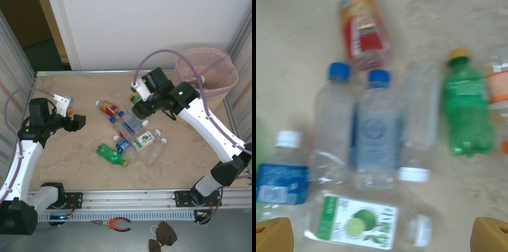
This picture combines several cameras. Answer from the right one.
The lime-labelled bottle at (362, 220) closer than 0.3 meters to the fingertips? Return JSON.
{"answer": true}
